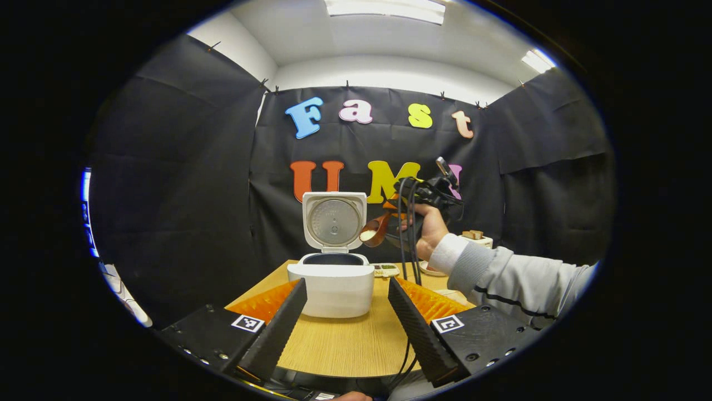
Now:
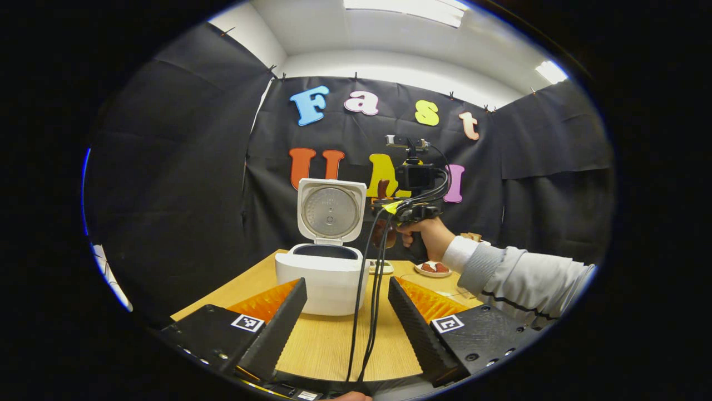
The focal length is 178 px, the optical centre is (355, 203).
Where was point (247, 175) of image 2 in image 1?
[251, 191]
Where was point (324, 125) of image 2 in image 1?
[321, 137]
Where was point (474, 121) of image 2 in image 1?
[467, 119]
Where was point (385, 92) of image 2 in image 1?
[377, 99]
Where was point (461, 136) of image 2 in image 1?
[455, 135]
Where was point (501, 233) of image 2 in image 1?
[503, 228]
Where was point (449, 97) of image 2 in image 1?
[440, 97]
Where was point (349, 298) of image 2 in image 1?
[356, 300]
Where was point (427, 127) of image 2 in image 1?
[421, 130]
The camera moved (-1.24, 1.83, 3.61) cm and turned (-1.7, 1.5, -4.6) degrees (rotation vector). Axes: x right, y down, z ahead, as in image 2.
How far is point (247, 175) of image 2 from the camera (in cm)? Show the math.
Match in image 1: (251, 191)
Lens distortion: too large to triangulate
Depth ≈ 94.8 cm
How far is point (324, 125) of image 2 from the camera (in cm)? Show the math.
Match in image 1: (321, 137)
Lens distortion: too large to triangulate
Depth ≈ 100.7 cm
